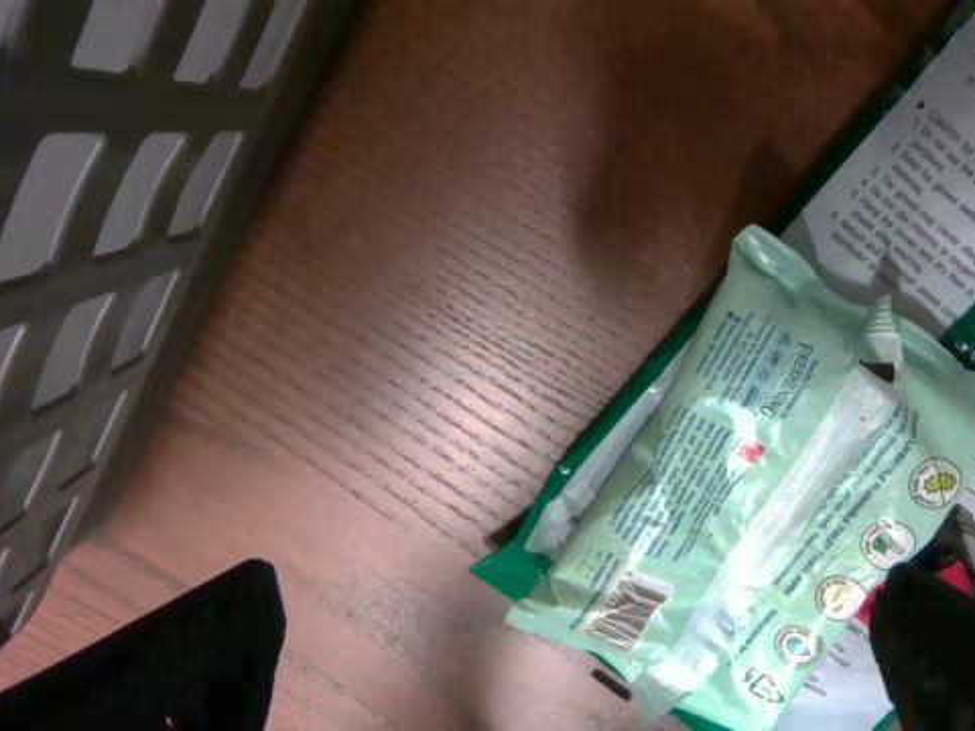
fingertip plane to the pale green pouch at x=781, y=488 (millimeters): 65
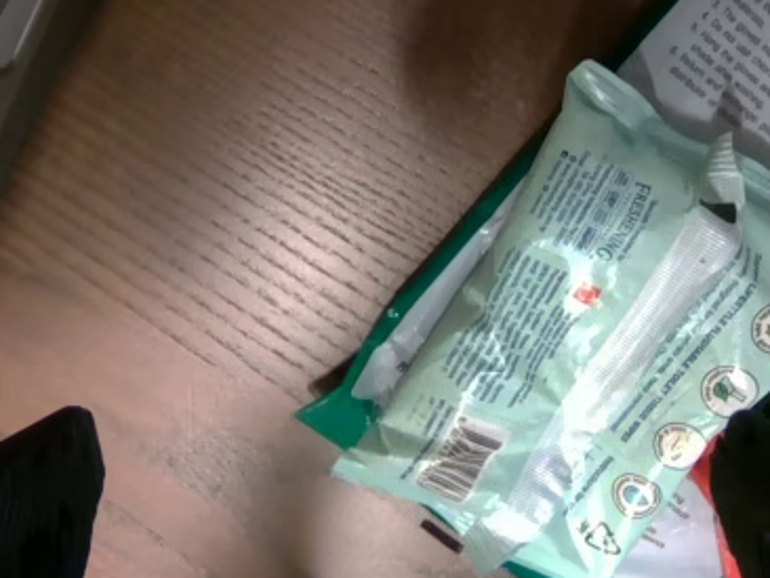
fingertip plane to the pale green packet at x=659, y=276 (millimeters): 65
